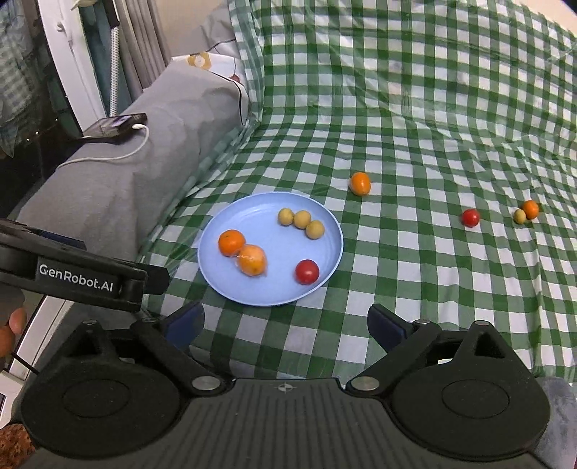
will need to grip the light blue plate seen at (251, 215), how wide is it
0.197m
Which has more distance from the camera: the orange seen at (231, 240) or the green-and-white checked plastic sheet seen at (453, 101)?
the green-and-white checked plastic sheet
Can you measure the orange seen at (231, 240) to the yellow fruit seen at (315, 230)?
0.117m
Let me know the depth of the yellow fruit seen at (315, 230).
0.375m
